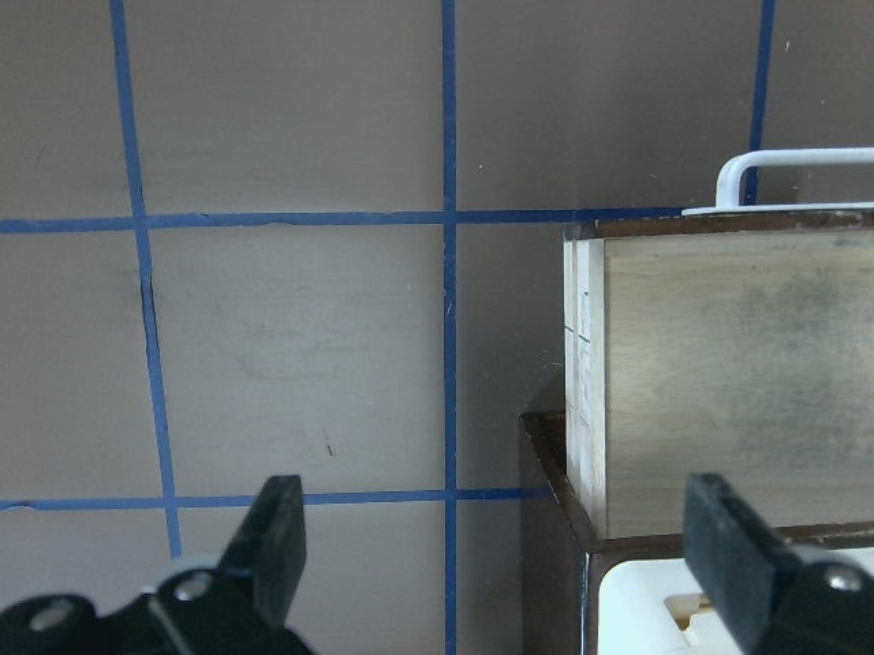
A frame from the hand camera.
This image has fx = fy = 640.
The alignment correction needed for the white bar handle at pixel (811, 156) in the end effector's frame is 18.5 cm to the right and 9.1 cm up.
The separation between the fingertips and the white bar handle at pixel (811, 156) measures 30.3 cm.
